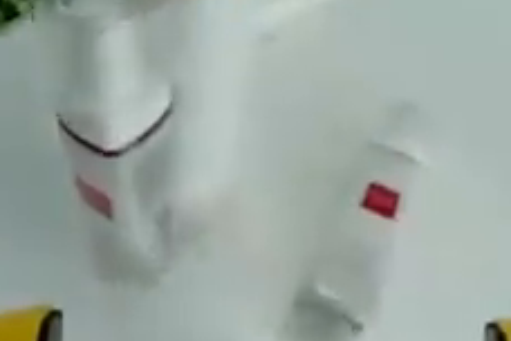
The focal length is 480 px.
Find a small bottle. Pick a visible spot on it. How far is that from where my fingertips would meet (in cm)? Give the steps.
Where the fingertips would meet: pixel (315, 297), depth ≈ 12.8 cm
Small bottle: pixel (339, 299), depth ≈ 15.8 cm
Ahead = object depth - fingertip depth = 15.8 - 12.8 = 3.0 cm
Right of the fingertips ≈ 1.1 cm
Down from the fingertips ≈ 1.4 cm
Straight-line distance = √(ahead² + right² + down²) = √(3.0² + 1.1² + 1.4²) = 3.5 cm
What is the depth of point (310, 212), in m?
0.214
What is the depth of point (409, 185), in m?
0.198
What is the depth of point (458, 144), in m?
0.255
